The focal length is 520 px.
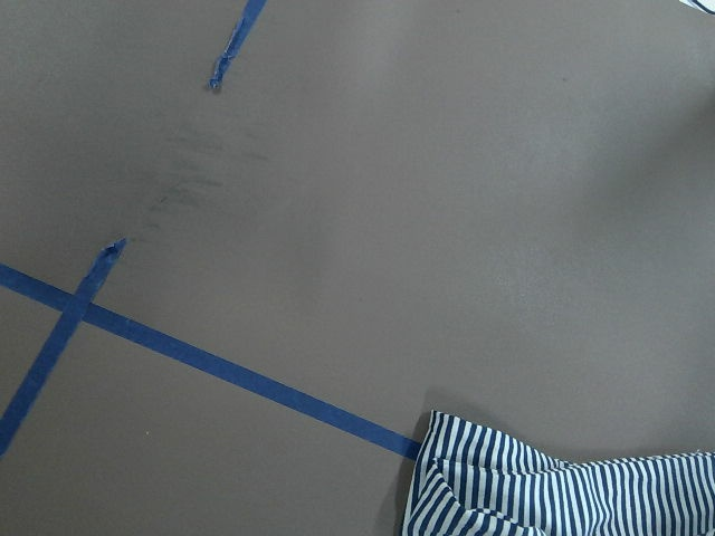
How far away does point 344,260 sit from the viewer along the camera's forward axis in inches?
12.03

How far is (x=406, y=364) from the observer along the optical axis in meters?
0.300

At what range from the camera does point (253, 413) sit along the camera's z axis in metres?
0.276

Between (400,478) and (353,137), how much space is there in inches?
7.97

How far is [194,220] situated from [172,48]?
10.9 cm

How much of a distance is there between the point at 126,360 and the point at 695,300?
1.180 ft

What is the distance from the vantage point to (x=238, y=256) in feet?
0.959

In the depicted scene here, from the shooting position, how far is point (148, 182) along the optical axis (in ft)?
0.953

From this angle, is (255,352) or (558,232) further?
(558,232)

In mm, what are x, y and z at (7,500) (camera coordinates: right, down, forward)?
(-166, 109, 243)

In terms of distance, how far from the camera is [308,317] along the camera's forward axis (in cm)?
29.4

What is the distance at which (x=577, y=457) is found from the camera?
0.310 m

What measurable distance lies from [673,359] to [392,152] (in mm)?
226

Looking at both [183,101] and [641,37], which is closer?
[183,101]

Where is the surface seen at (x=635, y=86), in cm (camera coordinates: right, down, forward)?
(20.5, -13.7, 38.4)

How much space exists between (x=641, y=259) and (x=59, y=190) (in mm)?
361

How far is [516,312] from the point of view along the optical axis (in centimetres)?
32.1

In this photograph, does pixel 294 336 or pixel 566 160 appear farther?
pixel 566 160

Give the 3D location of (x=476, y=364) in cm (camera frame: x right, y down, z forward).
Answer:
(7.0, 5.6, 30.9)

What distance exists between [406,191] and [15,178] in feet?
0.715

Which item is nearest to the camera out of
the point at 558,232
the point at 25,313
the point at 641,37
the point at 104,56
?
the point at 25,313

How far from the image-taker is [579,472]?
30.2cm

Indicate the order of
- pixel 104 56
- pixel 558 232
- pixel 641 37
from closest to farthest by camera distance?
pixel 104 56 → pixel 558 232 → pixel 641 37
